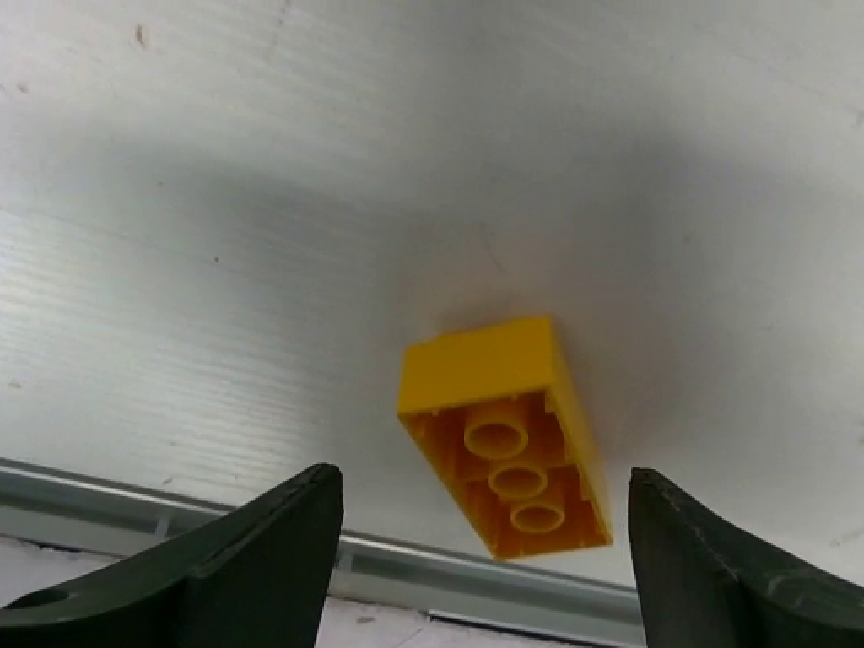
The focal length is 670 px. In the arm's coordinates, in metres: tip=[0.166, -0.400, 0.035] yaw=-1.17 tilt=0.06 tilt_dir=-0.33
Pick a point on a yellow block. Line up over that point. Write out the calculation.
Yellow block: pixel (490, 409)
Where the gripper would land: (481, 479)
Gap right in the image: about 0.003 m
Gap up in the image: about 0.023 m
Image right, in the arm's axes = (cos(yaw), sin(yaw)) = (cos(-1.17), sin(-1.17)) = (0.390, -0.921)
Image up, in the arm's axes = (-sin(yaw), cos(yaw)) = (0.921, 0.390)
Move = gap right * image right + gap up * image up = 0.003 * (0.390, -0.921) + 0.023 * (0.921, 0.390) = (0.022, 0.006) m
Goal = tip + move = (0.166, -0.400) + (0.022, 0.006) = (0.188, -0.394) m
Distance to move = sqrt(0.022^2 + 0.006^2) = 0.023 m
Lined up already (within 0.02 m)? 0.023 >= 0.02, so no
